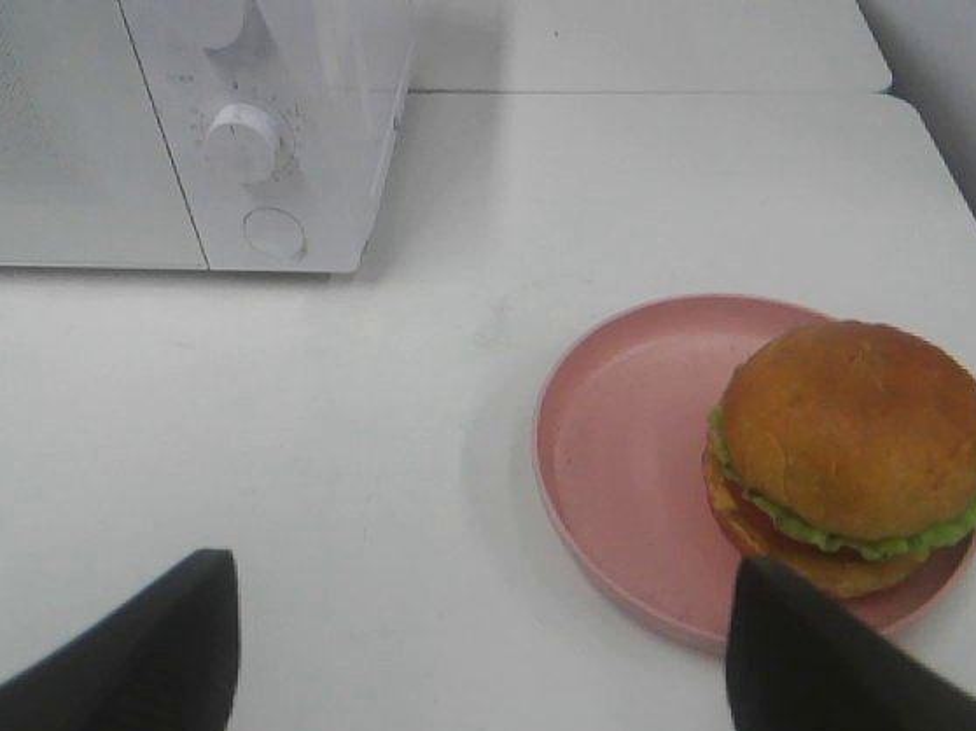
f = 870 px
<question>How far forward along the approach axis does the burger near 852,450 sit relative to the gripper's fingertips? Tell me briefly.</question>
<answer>19.9 cm.</answer>
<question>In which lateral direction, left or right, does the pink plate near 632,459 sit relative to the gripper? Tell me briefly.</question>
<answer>right</answer>
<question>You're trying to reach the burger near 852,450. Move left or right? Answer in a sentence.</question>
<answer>The answer is right.</answer>
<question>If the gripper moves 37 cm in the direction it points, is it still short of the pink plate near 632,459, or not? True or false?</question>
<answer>false</answer>
